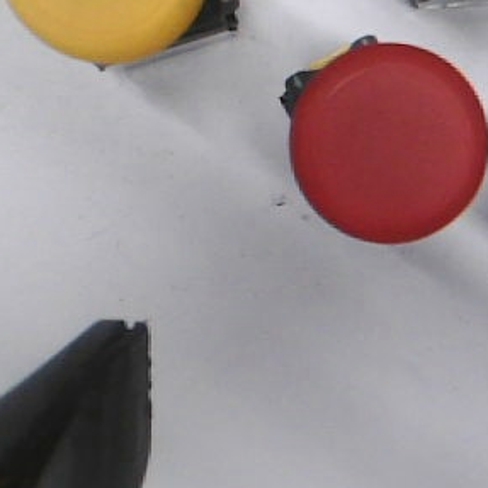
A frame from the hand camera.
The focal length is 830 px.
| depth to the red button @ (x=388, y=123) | 15.6 centimetres |
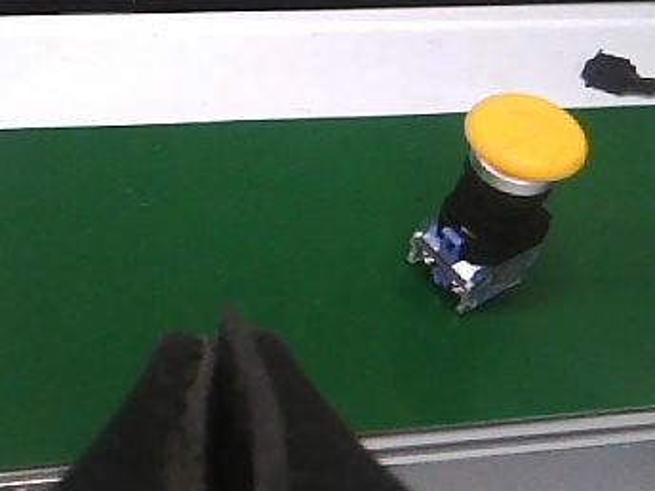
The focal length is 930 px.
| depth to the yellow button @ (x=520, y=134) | 30.1 centimetres |
